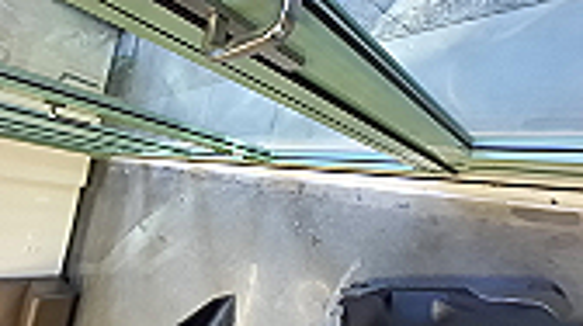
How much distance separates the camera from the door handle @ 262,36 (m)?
0.270 m.
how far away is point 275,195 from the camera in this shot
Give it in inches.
68.2 in.
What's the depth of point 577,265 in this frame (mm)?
862 mm.
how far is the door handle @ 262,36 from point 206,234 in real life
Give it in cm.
200.0 cm.
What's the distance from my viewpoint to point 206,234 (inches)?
82.8 in.
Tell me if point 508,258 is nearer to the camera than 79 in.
Yes.
